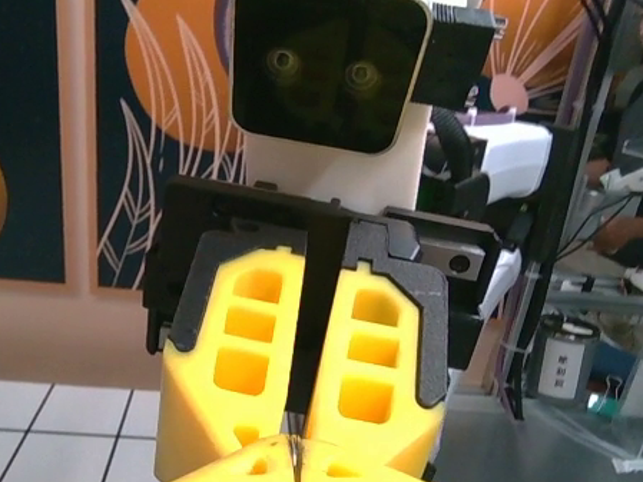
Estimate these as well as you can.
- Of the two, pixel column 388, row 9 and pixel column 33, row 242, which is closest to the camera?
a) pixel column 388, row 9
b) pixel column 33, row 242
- a
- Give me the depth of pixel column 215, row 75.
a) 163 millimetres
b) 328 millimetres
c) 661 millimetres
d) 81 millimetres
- c
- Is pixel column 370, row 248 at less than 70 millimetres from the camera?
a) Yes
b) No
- b
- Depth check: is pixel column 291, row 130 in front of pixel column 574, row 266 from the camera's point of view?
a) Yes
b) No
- a
